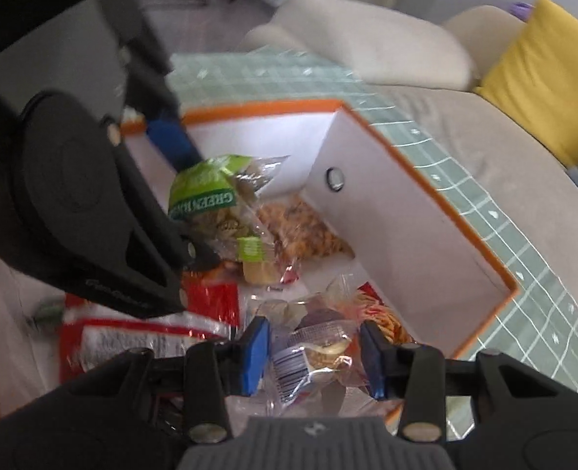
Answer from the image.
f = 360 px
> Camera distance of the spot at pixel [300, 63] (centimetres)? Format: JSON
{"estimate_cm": 60.0}
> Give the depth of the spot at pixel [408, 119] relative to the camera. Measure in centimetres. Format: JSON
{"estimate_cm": 57.9}
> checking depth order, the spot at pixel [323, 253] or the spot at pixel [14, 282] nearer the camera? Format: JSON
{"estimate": "spot at pixel [14, 282]"}
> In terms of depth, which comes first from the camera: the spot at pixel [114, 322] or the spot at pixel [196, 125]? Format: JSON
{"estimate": "spot at pixel [114, 322]"}
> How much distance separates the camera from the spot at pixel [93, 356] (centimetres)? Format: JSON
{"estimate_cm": 18.0}
